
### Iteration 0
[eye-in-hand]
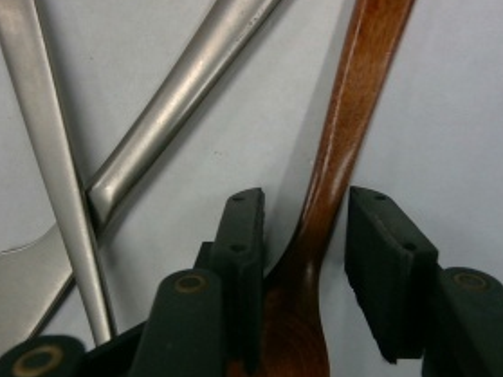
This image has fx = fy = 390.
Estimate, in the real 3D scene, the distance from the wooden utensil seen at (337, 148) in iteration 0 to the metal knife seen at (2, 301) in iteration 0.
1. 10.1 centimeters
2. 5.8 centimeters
1
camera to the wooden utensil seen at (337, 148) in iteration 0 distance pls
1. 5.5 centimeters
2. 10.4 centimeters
2

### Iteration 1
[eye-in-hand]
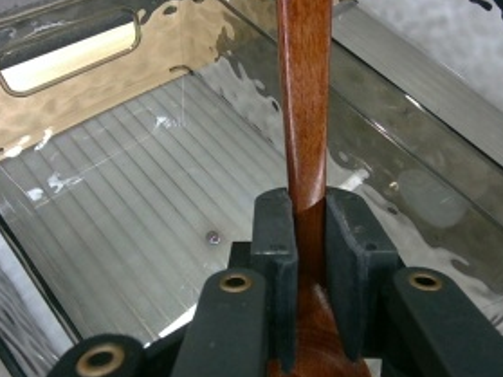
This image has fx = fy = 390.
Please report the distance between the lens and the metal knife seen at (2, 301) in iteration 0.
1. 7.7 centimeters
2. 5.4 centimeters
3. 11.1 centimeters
3
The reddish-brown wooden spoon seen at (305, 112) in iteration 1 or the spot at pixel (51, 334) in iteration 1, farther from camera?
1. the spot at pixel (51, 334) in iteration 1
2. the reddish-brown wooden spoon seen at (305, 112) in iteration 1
1

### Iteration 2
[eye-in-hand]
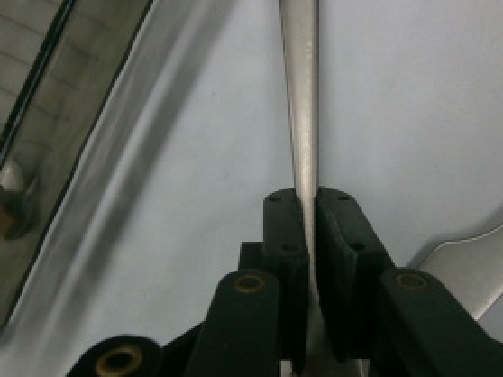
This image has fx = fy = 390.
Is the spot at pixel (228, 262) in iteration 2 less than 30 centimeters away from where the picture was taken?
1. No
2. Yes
2

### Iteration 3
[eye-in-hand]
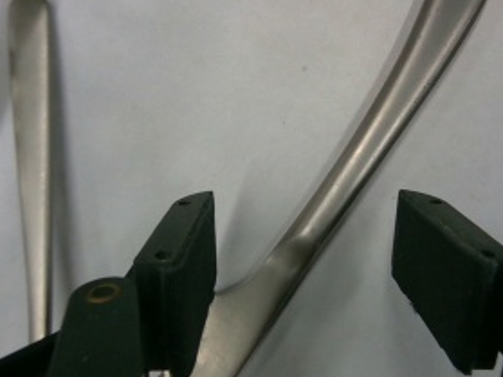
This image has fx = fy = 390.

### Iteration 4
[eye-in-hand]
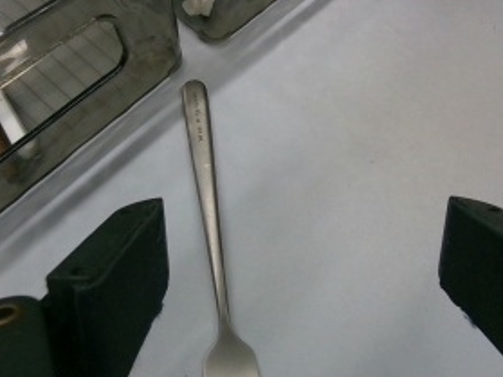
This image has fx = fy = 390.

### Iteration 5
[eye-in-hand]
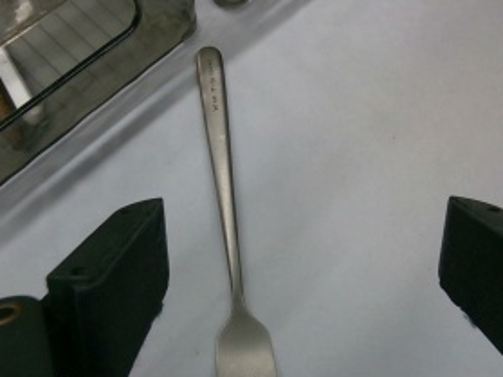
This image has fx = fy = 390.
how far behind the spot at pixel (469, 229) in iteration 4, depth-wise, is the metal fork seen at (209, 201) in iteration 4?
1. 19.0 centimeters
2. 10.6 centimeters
2
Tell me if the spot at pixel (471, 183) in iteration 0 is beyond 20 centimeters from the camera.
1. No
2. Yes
1
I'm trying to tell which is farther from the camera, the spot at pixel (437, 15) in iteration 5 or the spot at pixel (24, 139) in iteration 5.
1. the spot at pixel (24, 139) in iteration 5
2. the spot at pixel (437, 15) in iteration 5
2
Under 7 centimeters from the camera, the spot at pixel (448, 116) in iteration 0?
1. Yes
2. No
2
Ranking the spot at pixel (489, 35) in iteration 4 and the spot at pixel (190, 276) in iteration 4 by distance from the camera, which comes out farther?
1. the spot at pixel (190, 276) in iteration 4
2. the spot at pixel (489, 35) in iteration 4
2
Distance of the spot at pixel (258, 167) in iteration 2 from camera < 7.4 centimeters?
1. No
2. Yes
1
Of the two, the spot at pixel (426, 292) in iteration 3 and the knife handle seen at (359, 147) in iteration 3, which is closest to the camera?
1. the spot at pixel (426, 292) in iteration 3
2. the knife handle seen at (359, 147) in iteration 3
1
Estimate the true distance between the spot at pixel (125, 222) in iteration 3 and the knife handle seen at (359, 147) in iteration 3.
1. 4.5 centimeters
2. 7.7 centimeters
2
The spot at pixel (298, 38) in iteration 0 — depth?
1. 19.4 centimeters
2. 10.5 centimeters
2
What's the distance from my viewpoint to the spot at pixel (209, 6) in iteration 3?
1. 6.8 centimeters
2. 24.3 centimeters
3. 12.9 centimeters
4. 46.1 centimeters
3
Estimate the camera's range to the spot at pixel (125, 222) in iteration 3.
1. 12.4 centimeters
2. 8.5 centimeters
1
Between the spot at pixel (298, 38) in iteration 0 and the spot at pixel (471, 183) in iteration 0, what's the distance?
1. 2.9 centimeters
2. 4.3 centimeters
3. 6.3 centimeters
3
